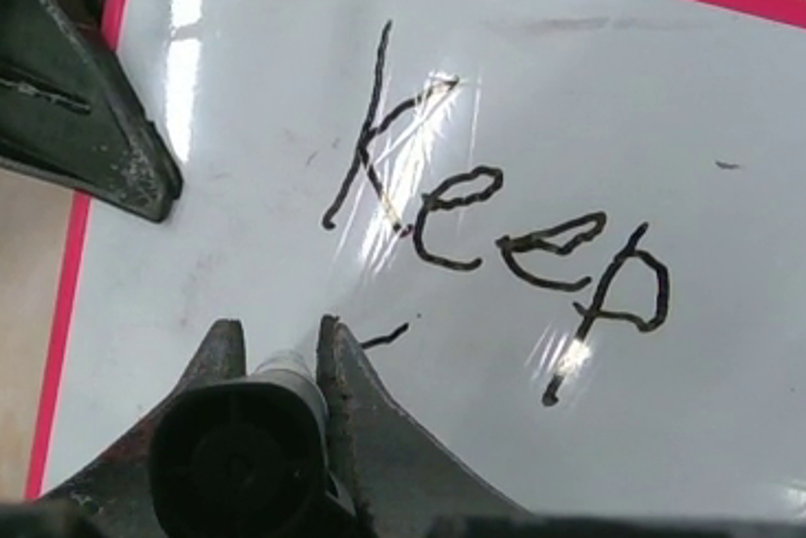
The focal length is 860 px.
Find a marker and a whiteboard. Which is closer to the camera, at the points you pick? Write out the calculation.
Marker: at (247, 471), depth ≈ 7.6 cm
Whiteboard: at (752, 130), depth ≈ 16.9 cm
Depths: 7.6 < 16.9
Answer: marker
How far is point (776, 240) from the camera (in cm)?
16.9
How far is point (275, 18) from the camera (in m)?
0.214
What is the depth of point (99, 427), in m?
0.265
